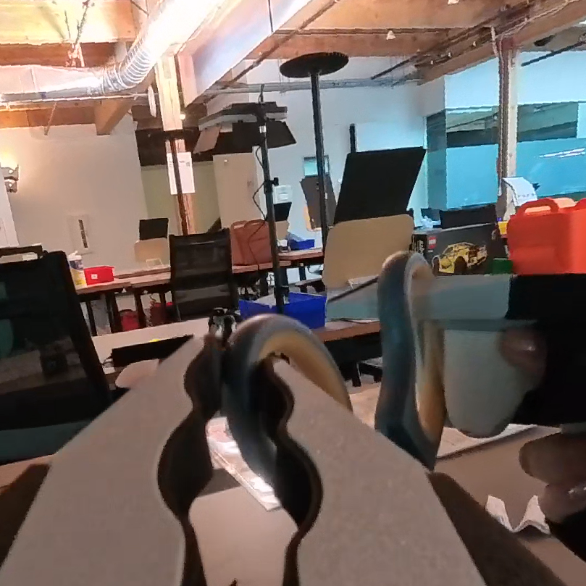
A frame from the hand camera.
Taking pixel (574,427) as the reference, pixel (6,416) is farther away by 3.4ft.
As for pixel (114,450) and pixel (311,61), the farther away is pixel (311,61).
Pixel (177,449) and pixel (402,248) differ in depth, and the closer of them is pixel (177,449).
Pixel (208,266) appears at a camera distance of 13.9ft.
The straight-line distance between pixel (402,248) and pixel (311,61) is 6.3ft.
Measured point to point, pixel (574,427) and pixel (6,416) are 4.3ft apart.
